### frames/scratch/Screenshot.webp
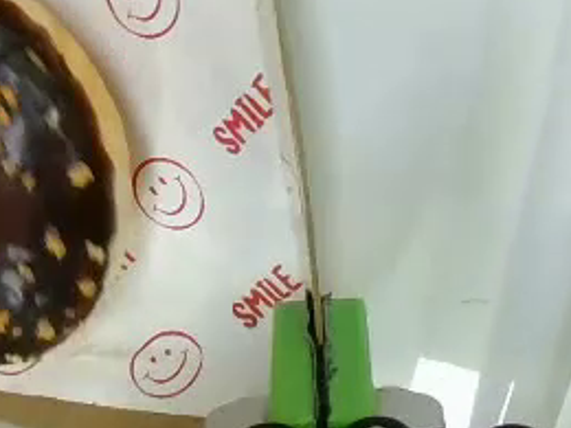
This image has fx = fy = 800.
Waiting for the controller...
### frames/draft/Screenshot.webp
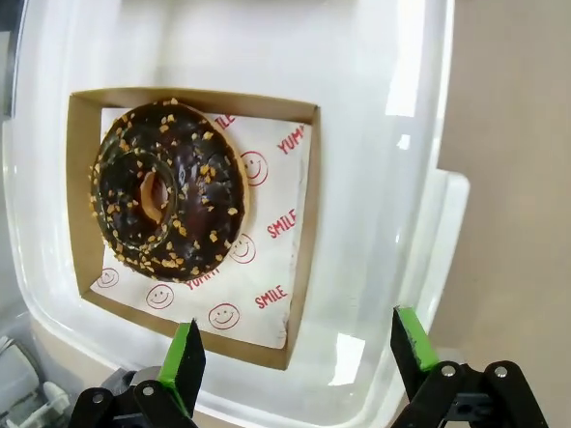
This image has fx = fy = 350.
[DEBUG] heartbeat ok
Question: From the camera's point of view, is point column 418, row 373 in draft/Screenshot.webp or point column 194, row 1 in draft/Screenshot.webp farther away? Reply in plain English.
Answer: Point column 194, row 1 in draft/Screenshot.webp is deeper.

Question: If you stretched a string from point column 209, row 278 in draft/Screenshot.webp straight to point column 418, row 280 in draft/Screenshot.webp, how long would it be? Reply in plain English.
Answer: The distance is about 11.8 cm.

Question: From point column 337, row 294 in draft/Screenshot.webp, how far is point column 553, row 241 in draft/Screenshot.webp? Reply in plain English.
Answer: I get 12.4 cm.

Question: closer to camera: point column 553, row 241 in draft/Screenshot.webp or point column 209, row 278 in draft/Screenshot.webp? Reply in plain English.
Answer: Closer: point column 553, row 241 in draft/Screenshot.webp

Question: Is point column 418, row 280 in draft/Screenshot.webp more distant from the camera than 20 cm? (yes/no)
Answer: no

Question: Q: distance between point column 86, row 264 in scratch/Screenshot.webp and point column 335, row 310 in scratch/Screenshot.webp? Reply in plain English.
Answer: Best guess: 5.0 cm.

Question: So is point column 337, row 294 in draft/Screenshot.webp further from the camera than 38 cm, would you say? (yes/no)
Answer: no

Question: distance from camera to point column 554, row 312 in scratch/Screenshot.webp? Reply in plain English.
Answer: Roughly 16.0 cm.

